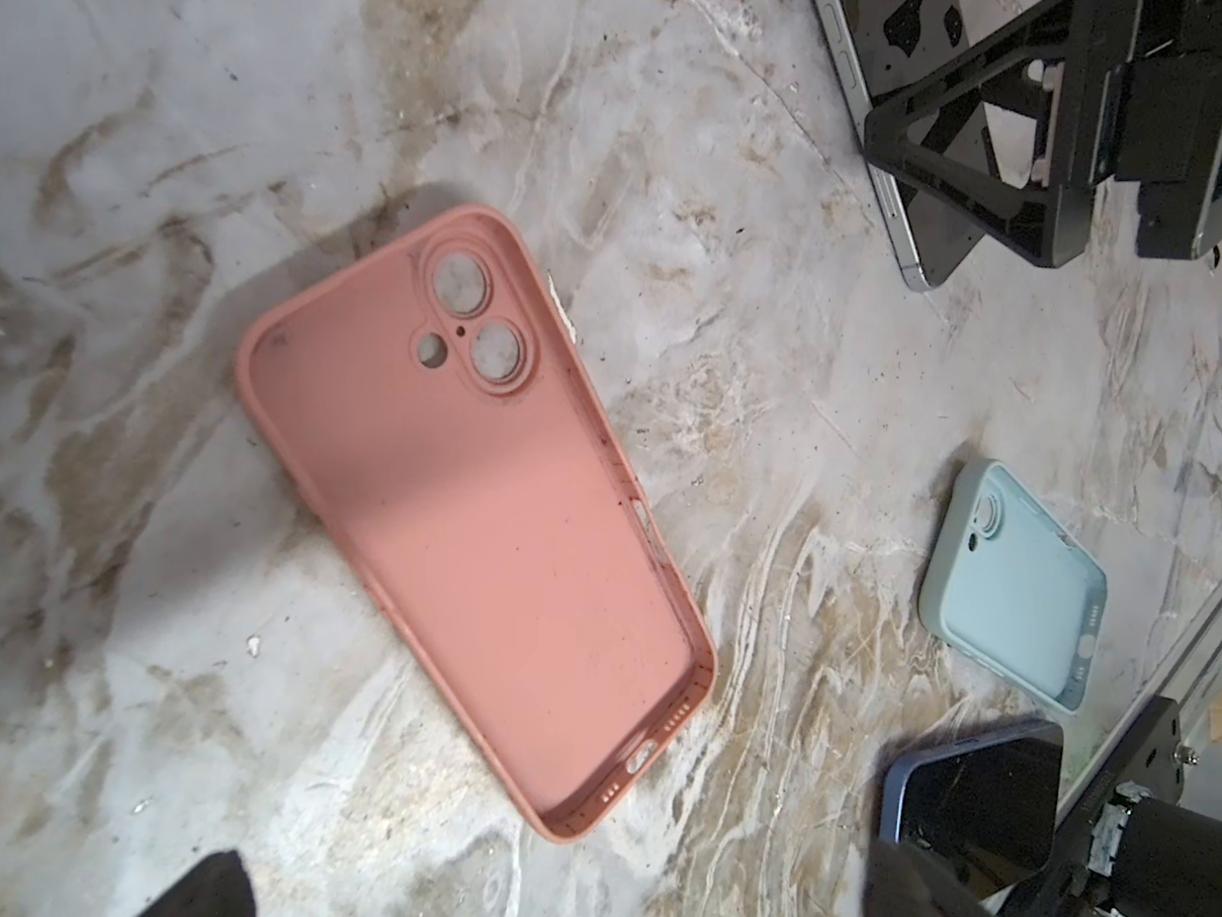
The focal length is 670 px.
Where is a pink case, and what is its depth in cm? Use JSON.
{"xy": [489, 525], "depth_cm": 17.7}
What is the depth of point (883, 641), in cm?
26.9
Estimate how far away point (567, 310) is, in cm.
18.5
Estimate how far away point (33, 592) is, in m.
0.128
